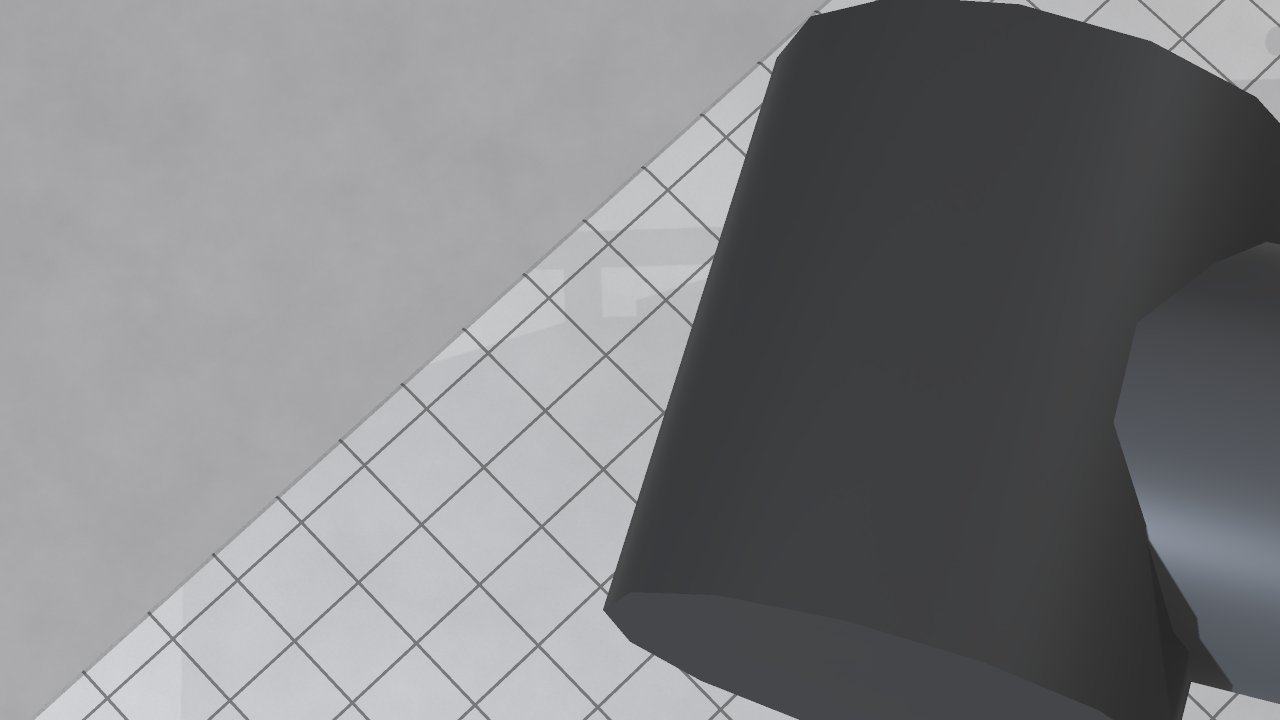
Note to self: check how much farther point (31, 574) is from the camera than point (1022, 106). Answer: Point (31, 574) sits 1210mm further back.
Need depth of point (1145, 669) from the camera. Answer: Somewhere near 363mm.
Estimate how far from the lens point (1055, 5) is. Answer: The camera is 1012mm from point (1055, 5).
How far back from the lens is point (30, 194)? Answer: It's about 1652mm away.
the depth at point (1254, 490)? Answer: About 357mm from the camera.
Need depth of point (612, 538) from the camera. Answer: 951mm or so.
